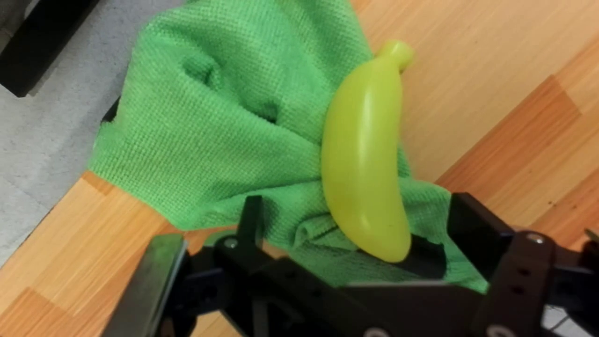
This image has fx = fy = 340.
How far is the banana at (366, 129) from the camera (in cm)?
14.7
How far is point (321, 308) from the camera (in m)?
0.080
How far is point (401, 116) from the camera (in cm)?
16.9
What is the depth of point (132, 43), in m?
0.675
